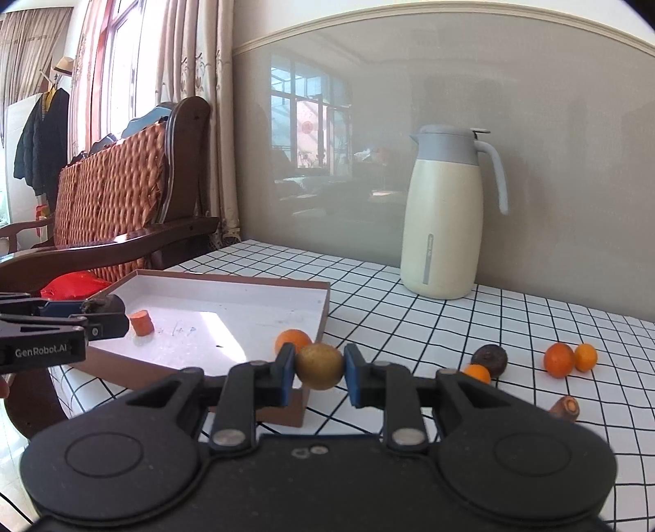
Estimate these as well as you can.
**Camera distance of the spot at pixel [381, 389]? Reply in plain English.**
Close to 9.4 centimetres.

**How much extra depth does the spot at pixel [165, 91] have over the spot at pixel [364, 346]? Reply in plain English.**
Depth difference is 38.4 centimetres.

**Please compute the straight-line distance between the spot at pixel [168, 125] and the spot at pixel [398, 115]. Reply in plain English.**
Estimated: 56.0 centimetres.

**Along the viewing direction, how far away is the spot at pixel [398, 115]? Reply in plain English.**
Its depth is about 52.8 centimetres.

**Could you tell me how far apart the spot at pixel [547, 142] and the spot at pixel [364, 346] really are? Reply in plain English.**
I get 47.9 centimetres.

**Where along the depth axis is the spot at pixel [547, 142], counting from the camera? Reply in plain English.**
39.1 centimetres.

